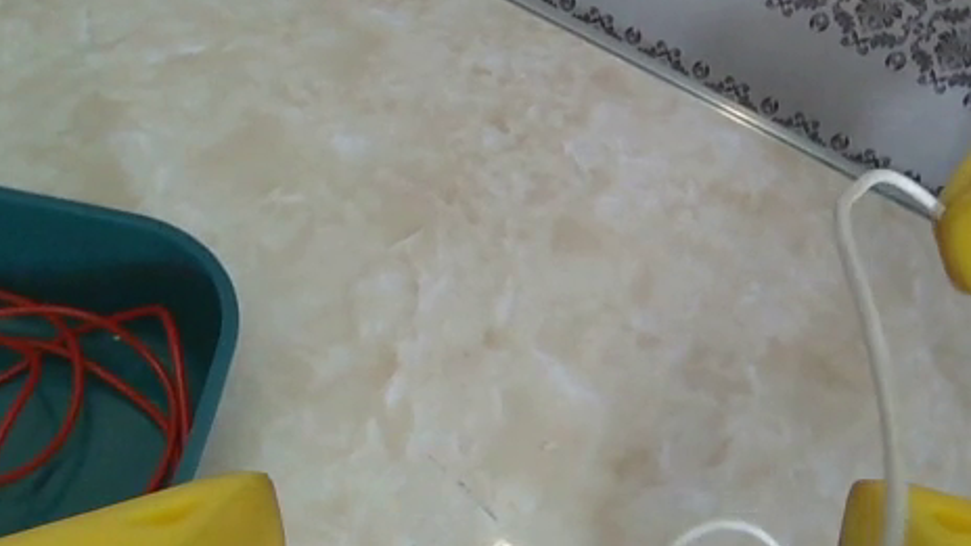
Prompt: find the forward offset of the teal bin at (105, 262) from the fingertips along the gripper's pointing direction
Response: The teal bin lies ahead of the gripper tips, along the gripper axis, by 199 millimetres.

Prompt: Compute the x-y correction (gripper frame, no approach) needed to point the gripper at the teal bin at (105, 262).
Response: Aligning the claw with the teal bin at (105, 262) in the tool frame takes 172 millimetres to the left and 78 millimetres down.

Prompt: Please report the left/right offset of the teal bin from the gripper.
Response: Measured left/right from the fingertips, the teal bin sits 172 millimetres to the left.

